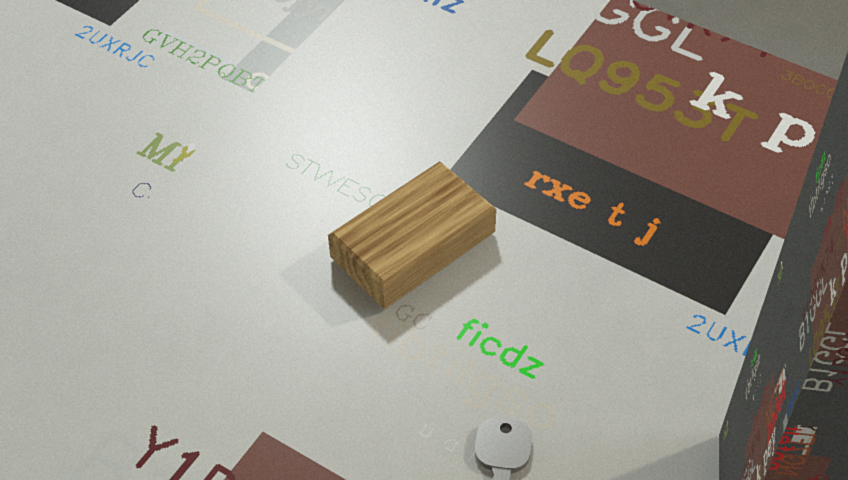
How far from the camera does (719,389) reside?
436 mm

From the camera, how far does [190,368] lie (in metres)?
0.44

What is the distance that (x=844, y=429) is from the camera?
0.31m

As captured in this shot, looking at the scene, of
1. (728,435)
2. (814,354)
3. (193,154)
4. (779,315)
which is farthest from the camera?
(193,154)

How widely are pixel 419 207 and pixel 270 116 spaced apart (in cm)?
8.7

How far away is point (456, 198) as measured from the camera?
0.47m

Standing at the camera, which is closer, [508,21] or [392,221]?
[392,221]

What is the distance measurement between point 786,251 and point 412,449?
146mm

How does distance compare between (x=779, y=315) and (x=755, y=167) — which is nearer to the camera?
(x=779, y=315)

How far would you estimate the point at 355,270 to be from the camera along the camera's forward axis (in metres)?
0.46

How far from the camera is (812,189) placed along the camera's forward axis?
0.31 m

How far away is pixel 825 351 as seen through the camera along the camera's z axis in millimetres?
288

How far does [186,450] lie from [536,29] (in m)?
0.24

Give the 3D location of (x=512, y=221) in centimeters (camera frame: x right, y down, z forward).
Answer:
(3.3, -0.7, 48.3)

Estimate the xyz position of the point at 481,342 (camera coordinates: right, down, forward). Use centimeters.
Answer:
(2.0, 3.6, 44.9)

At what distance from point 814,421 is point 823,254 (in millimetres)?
44

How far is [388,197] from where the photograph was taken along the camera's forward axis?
46.9 centimetres
